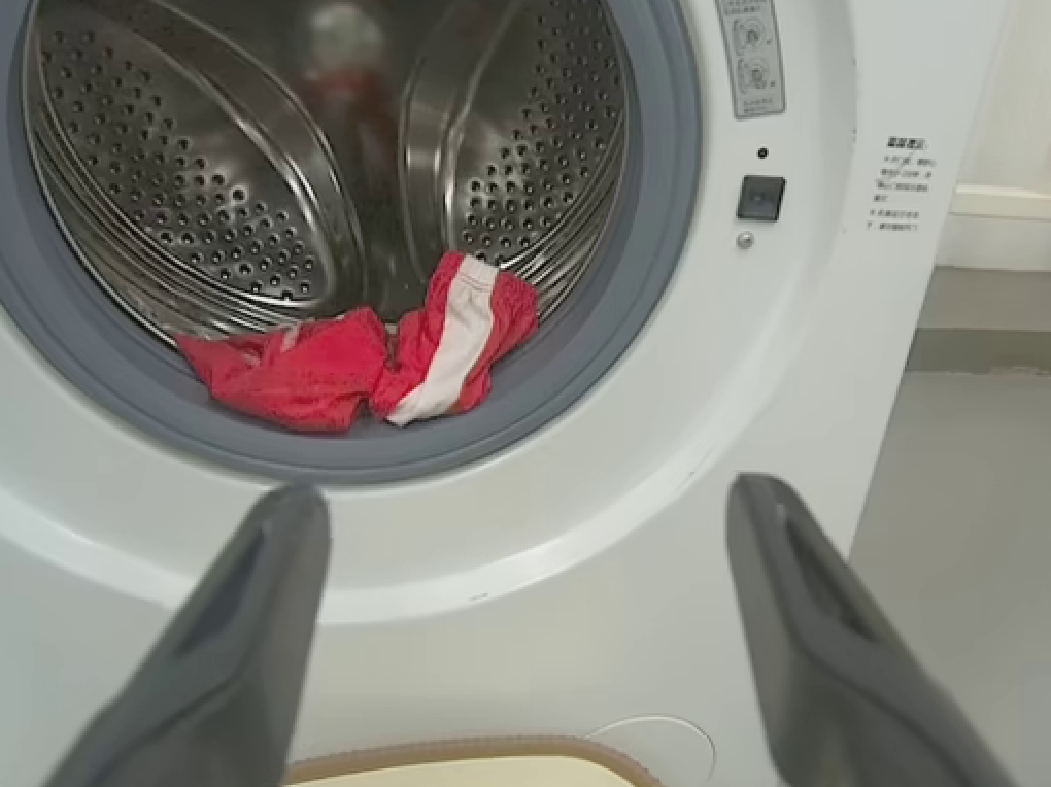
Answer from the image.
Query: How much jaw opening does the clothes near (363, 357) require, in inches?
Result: 2.2 inches.
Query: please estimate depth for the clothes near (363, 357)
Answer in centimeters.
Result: 54.6 centimeters.
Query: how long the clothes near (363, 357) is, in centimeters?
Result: 9.2 centimeters.
